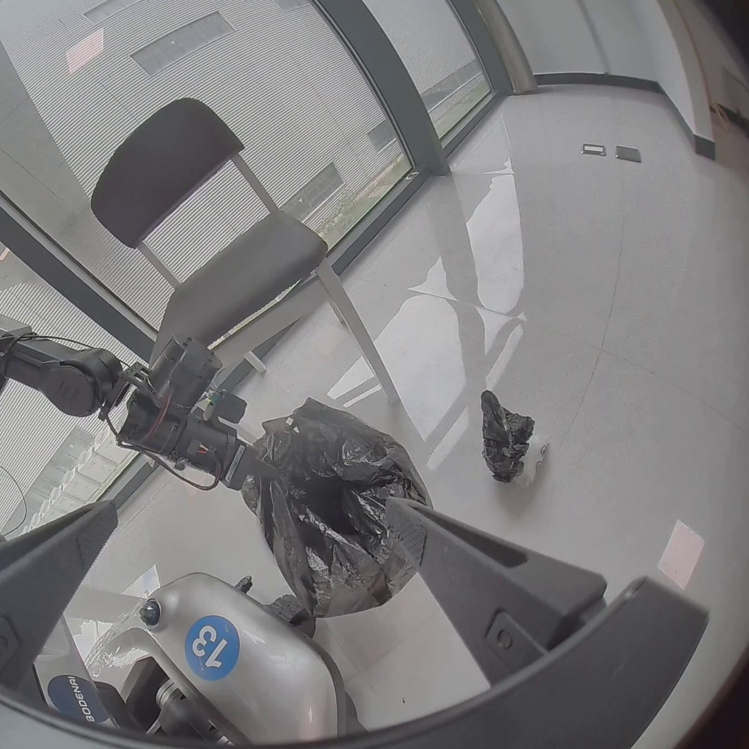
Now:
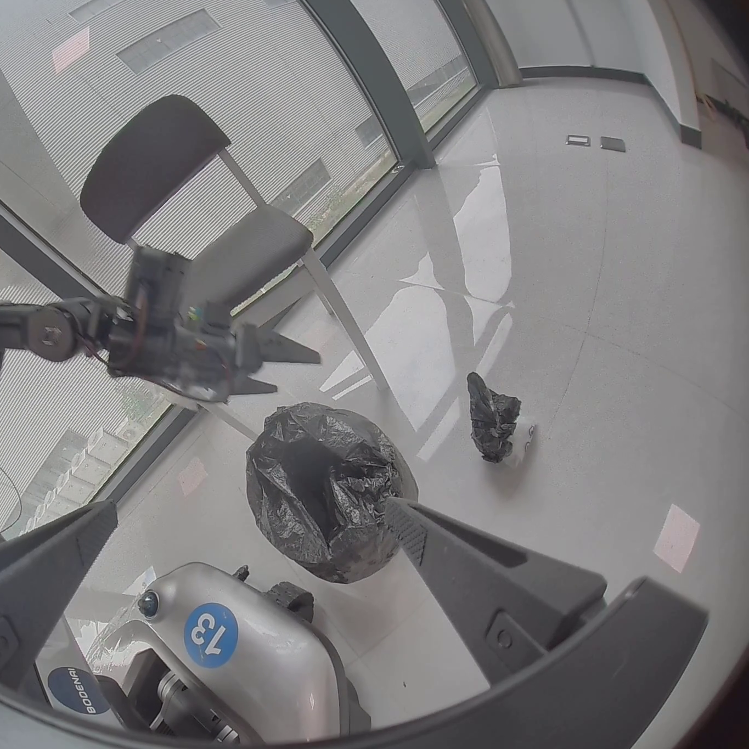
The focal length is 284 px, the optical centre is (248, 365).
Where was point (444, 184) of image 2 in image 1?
[458, 191]
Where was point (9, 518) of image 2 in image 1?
[12, 517]
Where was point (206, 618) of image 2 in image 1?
[207, 631]
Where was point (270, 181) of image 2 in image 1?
[282, 185]
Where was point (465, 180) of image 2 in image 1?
[478, 188]
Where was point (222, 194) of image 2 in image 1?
[234, 199]
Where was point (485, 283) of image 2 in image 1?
[498, 294]
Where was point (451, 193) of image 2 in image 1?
[465, 201]
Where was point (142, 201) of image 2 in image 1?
[154, 204]
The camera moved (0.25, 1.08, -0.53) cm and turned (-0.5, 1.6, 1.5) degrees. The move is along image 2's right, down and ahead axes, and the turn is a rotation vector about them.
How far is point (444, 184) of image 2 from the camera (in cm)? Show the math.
In image 1: (458, 191)
Lens distortion: too large to triangulate
Estimated depth ≈ 93.4 cm
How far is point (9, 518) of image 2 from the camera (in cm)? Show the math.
In image 1: (12, 517)
Lens distortion: too large to triangulate
Estimated depth ≈ 93.1 cm
